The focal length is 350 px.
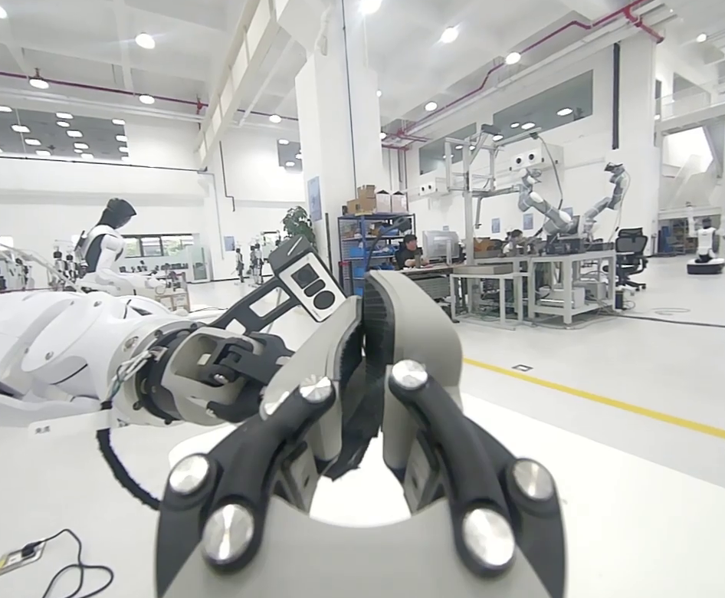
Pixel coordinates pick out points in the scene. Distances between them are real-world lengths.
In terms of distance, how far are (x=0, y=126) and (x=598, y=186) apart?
11097 millimetres

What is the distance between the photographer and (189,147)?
7.446 m

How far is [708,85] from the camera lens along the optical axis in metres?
5.886

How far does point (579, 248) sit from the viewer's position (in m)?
3.640

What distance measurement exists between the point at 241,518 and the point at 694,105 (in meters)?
9.026

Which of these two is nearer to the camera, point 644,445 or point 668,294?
point 644,445

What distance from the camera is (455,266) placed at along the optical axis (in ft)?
14.095

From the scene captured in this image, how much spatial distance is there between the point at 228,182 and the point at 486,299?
19.113ft

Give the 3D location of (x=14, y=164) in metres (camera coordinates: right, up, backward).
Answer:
(-6.414, 2.485, -6.221)

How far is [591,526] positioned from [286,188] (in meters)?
7.850

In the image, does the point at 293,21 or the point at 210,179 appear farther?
the point at 210,179

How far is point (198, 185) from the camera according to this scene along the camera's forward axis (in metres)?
7.341

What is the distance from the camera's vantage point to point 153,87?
702.4 cm

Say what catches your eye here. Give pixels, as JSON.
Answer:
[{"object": "small tag", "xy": [41, 430]}]

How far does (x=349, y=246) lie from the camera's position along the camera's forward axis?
4.942 metres

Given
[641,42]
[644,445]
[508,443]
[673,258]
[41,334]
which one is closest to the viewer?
[41,334]

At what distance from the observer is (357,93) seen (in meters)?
4.912

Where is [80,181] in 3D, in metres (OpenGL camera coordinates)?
(-5.604, 2.343, -6.708)
